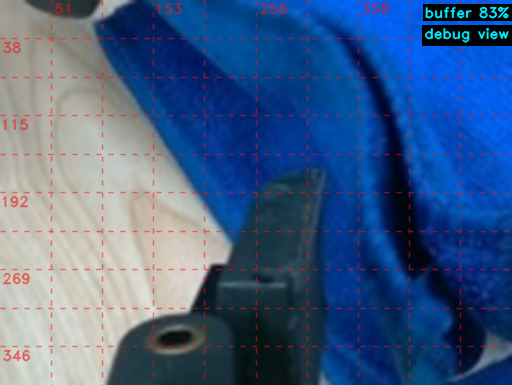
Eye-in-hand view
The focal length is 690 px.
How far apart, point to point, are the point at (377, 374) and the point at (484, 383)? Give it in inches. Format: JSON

{"result_in": 0.9}

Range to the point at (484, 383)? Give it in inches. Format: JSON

{"result_in": 5.1}

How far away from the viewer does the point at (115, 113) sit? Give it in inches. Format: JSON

{"result_in": 7.7}

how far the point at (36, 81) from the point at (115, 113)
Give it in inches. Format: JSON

{"result_in": 1.1}

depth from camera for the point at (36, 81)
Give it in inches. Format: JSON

{"result_in": 8.2}

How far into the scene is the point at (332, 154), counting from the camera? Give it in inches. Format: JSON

{"result_in": 5.3}

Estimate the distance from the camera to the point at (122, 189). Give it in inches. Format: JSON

{"result_in": 7.2}

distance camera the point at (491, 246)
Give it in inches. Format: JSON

{"result_in": 3.5}

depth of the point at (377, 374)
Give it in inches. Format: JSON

{"result_in": 5.0}

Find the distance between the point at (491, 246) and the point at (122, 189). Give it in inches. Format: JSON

{"result_in": 4.5}

